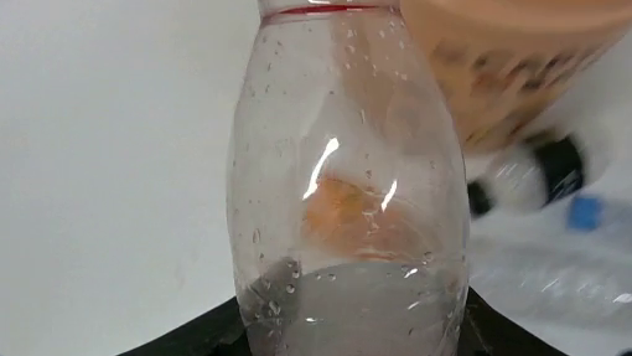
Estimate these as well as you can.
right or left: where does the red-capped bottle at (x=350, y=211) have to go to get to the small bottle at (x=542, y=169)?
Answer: right
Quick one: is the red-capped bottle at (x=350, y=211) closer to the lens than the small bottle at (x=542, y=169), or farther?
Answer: closer
